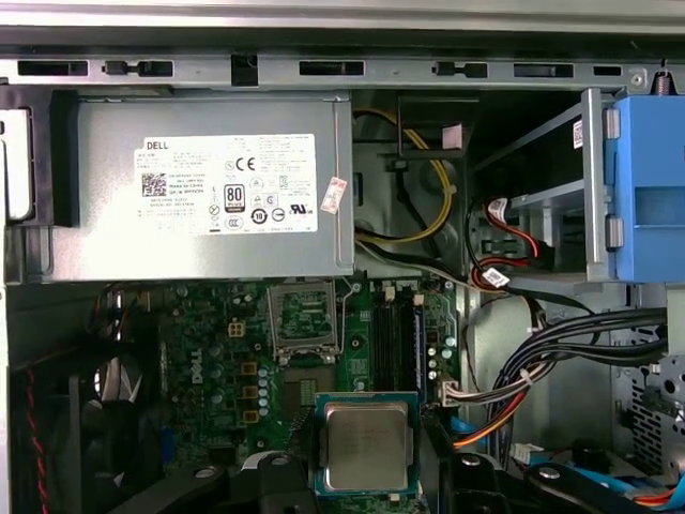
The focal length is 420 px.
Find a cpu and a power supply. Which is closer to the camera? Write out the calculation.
Cpu: pixel (366, 443), depth: about 15.2 cm
Power supply: pixel (204, 187), depth: about 18.2 cm
Depths: 15.2 < 18.2
Answer: cpu
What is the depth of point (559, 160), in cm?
22.0
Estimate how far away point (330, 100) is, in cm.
18.5
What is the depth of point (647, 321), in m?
0.239
